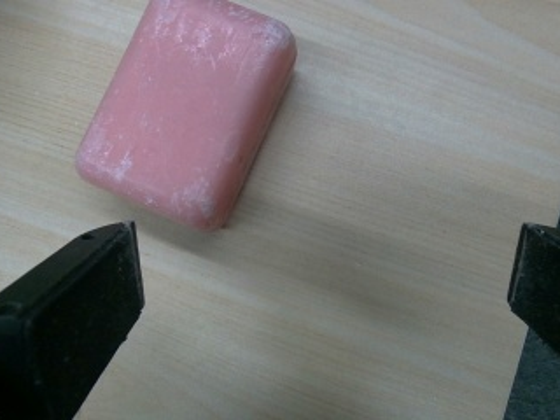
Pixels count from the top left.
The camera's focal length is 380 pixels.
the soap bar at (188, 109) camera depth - 4.9 in.
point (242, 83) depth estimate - 4.9 in.
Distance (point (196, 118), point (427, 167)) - 3.5 in.
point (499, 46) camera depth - 5.8 in.
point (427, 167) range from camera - 5.8 in.
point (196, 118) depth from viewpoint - 4.9 in.
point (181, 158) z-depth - 4.9 in.
